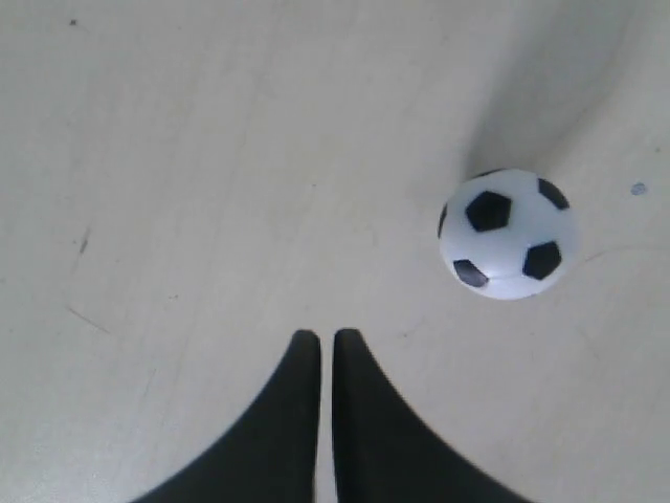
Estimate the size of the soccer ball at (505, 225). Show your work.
Real size ≈ 3.4 cm
Opposite edges: (493, 172), (522, 298)
Apparent size = √((522 − 493)² + (298 − 172)²) = 129 px
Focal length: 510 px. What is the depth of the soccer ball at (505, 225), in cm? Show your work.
Depth = focal length × real size / apparent size = 510 × 3.4 / 129 = 13.4 cm
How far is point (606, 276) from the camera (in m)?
0.174
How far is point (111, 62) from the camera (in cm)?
13.0
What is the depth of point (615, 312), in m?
0.180
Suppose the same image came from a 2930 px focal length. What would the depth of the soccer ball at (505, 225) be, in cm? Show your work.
Depth = focal length × real size / apparent size = 2930 × 3.4 / 129 = 77.2 cm
